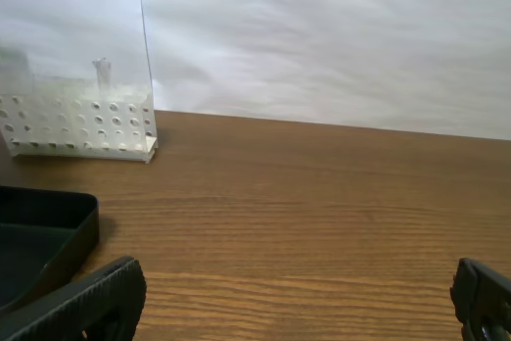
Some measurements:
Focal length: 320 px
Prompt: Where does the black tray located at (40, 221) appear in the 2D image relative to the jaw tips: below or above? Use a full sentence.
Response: In the 2D image, the black tray located at (40, 221) is above the jaw tips.

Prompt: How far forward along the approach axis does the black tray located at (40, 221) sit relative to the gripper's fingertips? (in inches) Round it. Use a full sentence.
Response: Moving straight along its axis, the tool tip reaches the level of the black tray located at (40, 221) after 6 in.

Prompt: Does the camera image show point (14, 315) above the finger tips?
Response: No.

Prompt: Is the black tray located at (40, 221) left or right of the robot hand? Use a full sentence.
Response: In this image, the black tray located at (40, 221) sits on the gripper's left.

